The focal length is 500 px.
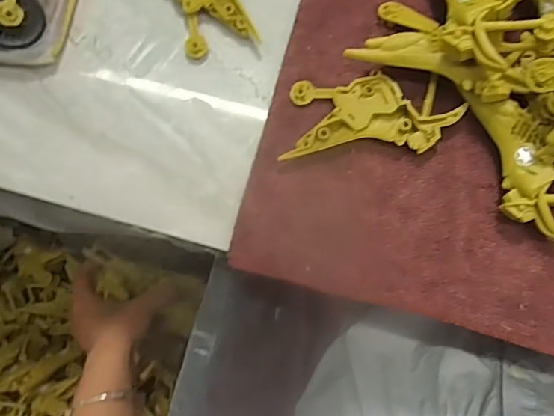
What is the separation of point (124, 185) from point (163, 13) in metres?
0.11

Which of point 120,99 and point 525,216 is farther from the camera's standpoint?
point 120,99

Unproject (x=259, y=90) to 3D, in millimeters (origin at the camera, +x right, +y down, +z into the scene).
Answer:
(-9, -74, 316)

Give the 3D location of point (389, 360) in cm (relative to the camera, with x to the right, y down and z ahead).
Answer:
(9.7, 12.8, 42.3)

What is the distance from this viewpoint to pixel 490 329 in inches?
10.60

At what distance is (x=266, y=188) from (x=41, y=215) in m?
0.26

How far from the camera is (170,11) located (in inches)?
13.09

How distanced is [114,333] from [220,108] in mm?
263

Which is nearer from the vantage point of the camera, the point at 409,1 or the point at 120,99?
the point at 409,1

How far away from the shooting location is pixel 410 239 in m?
0.28

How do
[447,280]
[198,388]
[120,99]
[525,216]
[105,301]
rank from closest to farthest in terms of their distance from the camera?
[525,216] < [447,280] < [120,99] < [198,388] < [105,301]

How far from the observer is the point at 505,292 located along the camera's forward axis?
0.26 meters

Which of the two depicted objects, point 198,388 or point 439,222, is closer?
point 439,222

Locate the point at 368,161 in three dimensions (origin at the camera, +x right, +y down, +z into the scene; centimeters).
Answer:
(5.4, -2.7, 28.6)

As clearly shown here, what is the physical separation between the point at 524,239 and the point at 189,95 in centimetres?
21.9

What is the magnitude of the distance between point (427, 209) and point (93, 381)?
330 millimetres

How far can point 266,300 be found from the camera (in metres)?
0.56

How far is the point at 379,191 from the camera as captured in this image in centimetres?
28.5

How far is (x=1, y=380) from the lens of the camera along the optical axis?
25.81 inches

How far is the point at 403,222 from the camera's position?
0.922 feet

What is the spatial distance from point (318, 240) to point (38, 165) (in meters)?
0.19

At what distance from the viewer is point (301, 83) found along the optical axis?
296mm

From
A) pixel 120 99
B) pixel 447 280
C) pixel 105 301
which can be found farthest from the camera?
pixel 105 301
